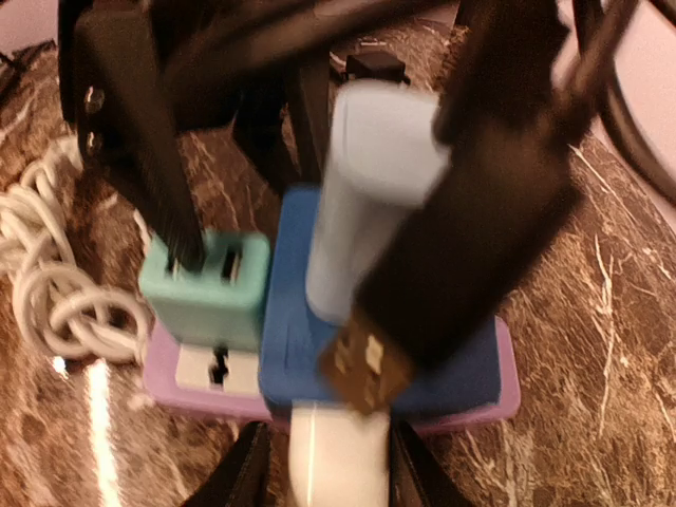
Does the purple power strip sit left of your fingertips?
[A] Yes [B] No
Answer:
[A] Yes
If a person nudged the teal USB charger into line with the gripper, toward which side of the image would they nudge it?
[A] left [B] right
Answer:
[B] right
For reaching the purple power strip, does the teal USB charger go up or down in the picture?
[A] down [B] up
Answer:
[A] down
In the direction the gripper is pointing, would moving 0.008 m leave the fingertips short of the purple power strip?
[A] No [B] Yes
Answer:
[B] Yes
